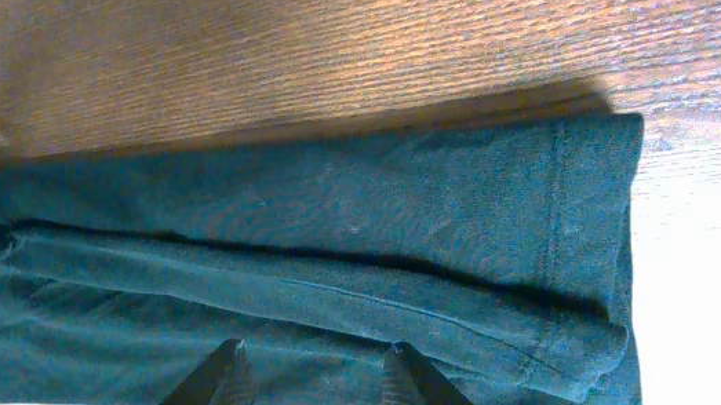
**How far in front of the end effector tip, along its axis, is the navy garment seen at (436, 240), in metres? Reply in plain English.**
0.078 m.

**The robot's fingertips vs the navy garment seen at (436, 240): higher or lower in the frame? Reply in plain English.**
In the frame, the robot's fingertips appear lower than the navy garment seen at (436, 240).

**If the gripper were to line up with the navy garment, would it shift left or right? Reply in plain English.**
right

